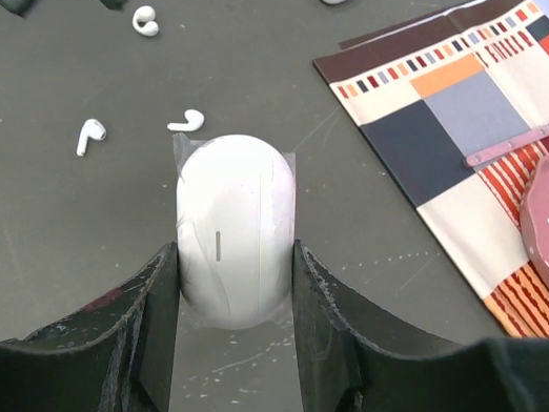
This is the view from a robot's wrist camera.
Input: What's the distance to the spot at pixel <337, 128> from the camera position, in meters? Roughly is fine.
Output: Close to 0.39m.
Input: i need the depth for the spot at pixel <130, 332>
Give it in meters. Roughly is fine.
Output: The depth is 0.08m.
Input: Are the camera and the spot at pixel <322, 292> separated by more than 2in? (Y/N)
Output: Y
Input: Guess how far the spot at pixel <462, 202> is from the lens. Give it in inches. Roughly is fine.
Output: I'd estimate 16in.
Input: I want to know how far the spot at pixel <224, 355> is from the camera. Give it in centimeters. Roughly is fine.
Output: Around 30cm.
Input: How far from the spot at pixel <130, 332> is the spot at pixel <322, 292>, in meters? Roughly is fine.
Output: The distance is about 0.05m.
